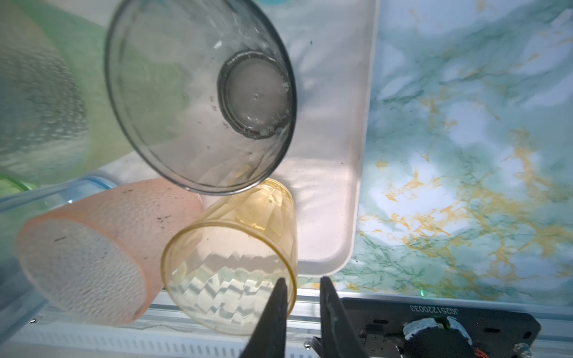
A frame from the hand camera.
Operator: Aligning with the short faceted grey tumbler seen at [239, 111]. Lateral correction? Vertical correction? A rough figure will do.
Robot: 5 cm left, 6 cm up
